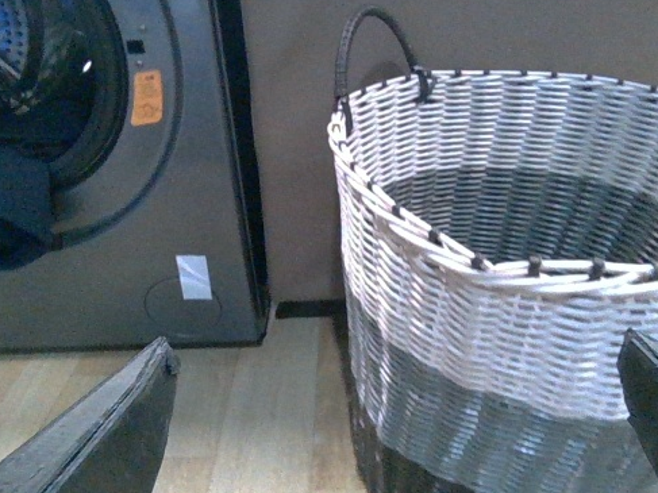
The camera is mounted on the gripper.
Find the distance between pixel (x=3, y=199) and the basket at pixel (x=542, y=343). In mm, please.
639 mm
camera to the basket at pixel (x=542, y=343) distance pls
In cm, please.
33.6 cm
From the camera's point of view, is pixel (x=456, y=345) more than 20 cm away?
yes
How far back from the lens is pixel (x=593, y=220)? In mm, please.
642 mm
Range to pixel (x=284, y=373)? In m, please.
0.824 m
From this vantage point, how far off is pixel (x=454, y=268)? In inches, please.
12.8 in
